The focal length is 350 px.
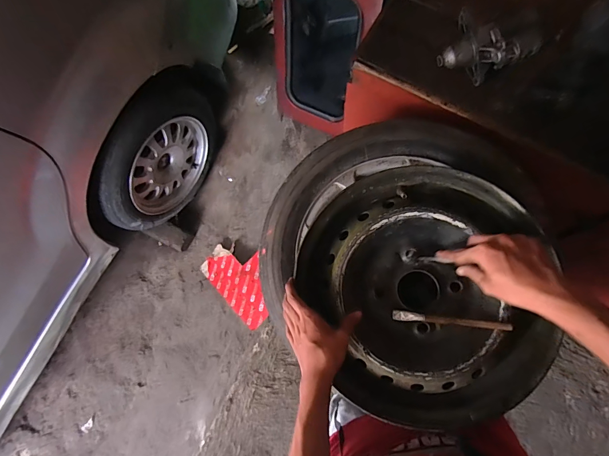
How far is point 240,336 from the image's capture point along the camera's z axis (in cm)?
139.6

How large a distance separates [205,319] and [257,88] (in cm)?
107.7

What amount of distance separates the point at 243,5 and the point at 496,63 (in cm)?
140.2

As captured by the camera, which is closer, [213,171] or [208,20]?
[208,20]

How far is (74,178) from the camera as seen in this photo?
0.97m

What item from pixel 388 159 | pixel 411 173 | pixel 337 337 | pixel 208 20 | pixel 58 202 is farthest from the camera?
pixel 208 20

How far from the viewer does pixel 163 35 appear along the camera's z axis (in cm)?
104.0

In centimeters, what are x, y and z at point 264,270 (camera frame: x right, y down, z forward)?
(-8.6, 9.0, 74.8)

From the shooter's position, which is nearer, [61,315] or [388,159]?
[388,159]

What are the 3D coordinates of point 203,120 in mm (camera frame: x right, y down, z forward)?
(-395, -419, 1371)

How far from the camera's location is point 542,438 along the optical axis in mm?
1135

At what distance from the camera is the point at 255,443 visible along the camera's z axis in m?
1.23

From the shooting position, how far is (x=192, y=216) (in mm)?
1518

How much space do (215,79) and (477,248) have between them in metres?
1.22

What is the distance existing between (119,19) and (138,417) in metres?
1.39

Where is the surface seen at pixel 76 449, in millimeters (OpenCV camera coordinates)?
(-884, 862, 1363)

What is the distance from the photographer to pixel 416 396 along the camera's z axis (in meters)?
0.52

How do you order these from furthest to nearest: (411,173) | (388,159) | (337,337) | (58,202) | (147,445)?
1. (147,445)
2. (58,202)
3. (388,159)
4. (411,173)
5. (337,337)

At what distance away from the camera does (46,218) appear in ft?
3.14

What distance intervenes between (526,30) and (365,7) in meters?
0.47

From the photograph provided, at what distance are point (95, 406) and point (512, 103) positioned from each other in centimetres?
173.0

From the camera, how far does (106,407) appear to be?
4.602ft

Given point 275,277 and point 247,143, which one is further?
point 247,143
